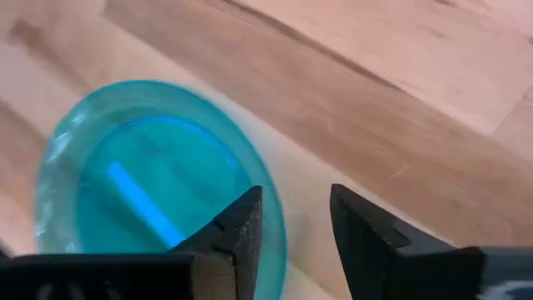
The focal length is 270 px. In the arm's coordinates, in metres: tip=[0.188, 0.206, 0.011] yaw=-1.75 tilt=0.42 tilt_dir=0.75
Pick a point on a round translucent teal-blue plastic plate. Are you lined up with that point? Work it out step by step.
Round translucent teal-blue plastic plate: at (151, 162)
Spot straight below the gripper: (310, 184)
Error right in the image ≈ -0.090 m
Error up in the image ≈ 0.005 m
Image right, in the arm's axes = (cos(yaw), sin(yaw)) = (cos(-1.75), sin(-1.75)) = (-0.178, -0.984)
Image up, in the arm's axes = (-sin(yaw), cos(yaw)) = (0.984, -0.178)
Move = error right × image right + error up × image up = -0.090 × (-0.178, -0.984) + 0.005 × (0.984, -0.178) = (0.021, 0.088) m
New position = tip + move = (0.188, 0.206) + (0.021, 0.088) = (0.209, 0.294) m
Distance to move = √(0.021² + 0.088²) = 0.090 m
Lined up (within 0.02 m)? 0.090 ≥ 0.02, so no
